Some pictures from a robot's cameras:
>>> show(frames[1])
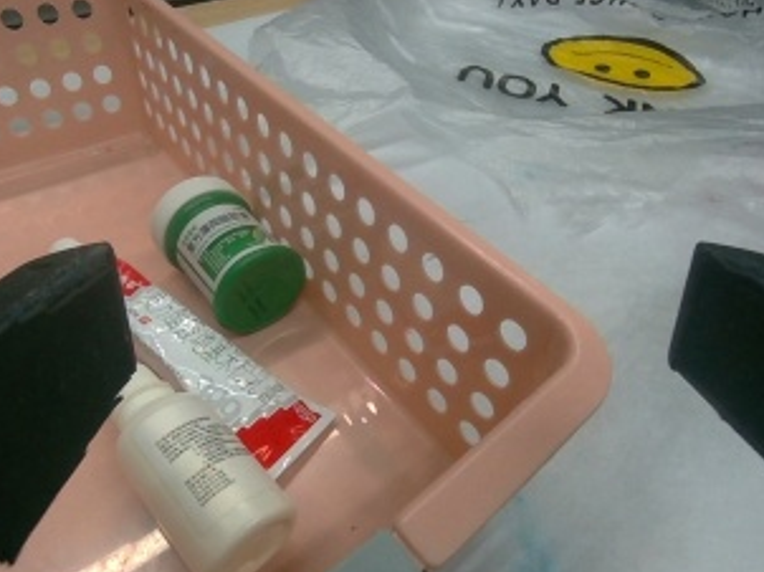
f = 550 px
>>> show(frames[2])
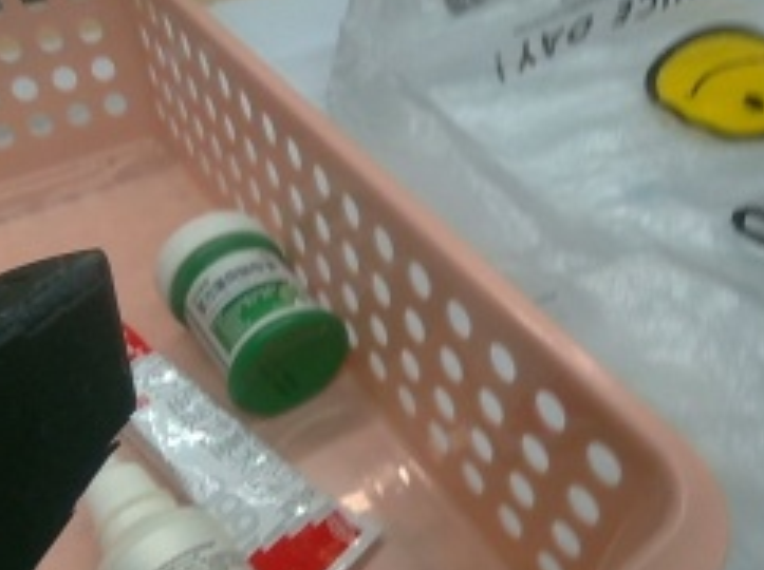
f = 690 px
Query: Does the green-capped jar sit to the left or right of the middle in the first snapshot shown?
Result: left
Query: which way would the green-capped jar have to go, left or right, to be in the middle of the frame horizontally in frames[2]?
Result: right
